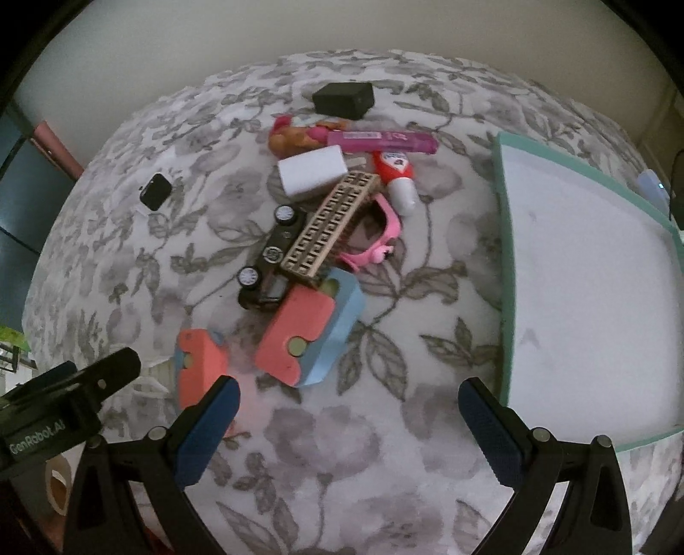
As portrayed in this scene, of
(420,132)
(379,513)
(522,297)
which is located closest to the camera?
(379,513)

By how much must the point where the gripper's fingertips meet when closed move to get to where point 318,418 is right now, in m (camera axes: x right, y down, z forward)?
(-0.017, 0.031, 0.012)

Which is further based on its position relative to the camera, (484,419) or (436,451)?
(436,451)

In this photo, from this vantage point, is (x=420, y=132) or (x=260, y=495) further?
(x=420, y=132)

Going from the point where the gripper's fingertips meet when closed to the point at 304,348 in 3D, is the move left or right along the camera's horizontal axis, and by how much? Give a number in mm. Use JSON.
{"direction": "left", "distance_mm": 24}

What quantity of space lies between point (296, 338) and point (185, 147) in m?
0.305

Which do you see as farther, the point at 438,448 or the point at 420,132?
the point at 420,132

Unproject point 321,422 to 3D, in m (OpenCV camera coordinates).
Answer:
(-0.015, 0.070, 0.140)

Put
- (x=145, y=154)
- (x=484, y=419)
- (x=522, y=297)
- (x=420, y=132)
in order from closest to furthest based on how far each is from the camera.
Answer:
1. (x=484, y=419)
2. (x=522, y=297)
3. (x=420, y=132)
4. (x=145, y=154)

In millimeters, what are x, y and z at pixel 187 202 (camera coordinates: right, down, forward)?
(-160, -99, 216)

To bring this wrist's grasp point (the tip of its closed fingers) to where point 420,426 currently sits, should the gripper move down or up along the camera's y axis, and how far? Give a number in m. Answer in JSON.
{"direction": "down", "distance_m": 0.034}

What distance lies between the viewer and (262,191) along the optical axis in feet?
0.662

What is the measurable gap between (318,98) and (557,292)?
0.276 m

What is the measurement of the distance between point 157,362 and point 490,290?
9.75 inches

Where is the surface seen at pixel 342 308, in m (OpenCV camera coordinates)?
(-0.002, 0.004, 0.141)

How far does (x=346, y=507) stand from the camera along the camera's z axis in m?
0.120

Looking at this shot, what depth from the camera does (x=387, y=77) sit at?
24.8cm

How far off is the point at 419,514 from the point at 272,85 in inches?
19.68

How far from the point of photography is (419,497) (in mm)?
116

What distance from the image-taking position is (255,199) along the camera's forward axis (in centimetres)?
20.0

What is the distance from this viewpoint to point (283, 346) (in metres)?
0.137

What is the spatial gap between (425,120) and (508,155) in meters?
0.089

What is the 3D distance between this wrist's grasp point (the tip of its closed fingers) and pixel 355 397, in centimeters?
2.3

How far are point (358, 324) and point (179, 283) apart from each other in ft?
0.492

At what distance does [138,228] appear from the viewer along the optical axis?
21.9cm

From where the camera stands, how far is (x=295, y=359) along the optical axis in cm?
13.4

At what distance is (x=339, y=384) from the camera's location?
0.146 meters
